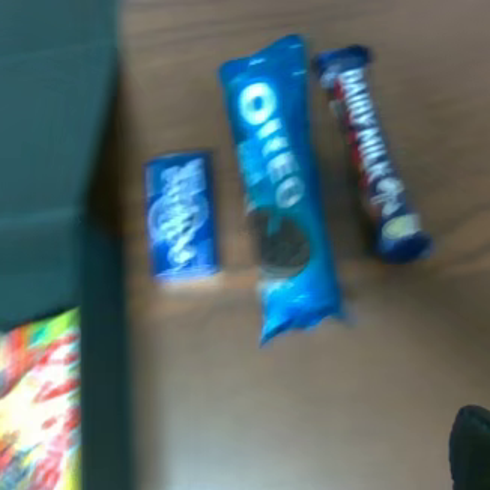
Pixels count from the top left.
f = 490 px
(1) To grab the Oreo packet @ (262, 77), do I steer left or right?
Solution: Right.
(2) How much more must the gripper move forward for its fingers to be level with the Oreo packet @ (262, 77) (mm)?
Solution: 252mm.
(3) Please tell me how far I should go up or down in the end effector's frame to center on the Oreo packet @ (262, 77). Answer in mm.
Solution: 54mm up.
